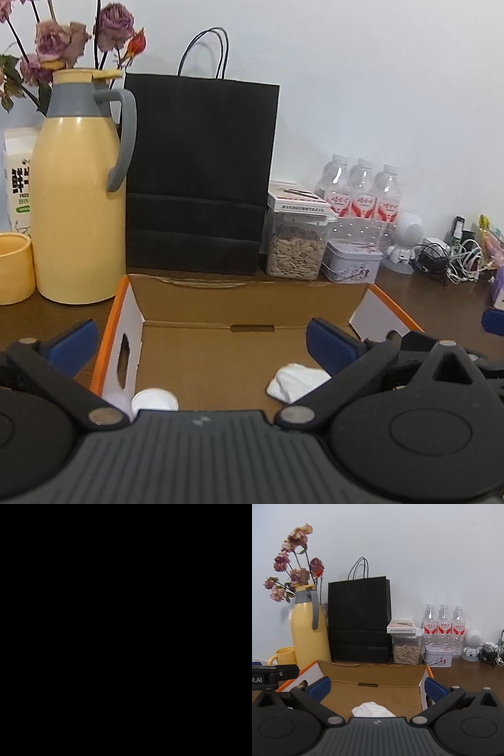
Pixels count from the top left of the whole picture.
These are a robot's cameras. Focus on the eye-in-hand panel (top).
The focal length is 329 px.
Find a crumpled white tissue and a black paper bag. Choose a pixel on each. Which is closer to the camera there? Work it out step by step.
Crumpled white tissue: pixel (297, 379), depth ~ 31.0 cm
Black paper bag: pixel (200, 175), depth ~ 52.8 cm
Depths: 31.0 < 52.8
Closer to the camera: crumpled white tissue
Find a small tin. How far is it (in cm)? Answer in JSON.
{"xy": [352, 260], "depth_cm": 55.8}
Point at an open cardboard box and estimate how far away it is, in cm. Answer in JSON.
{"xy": [248, 293], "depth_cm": 39.6}
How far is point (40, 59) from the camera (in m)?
0.359
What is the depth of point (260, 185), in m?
0.528
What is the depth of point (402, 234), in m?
0.628
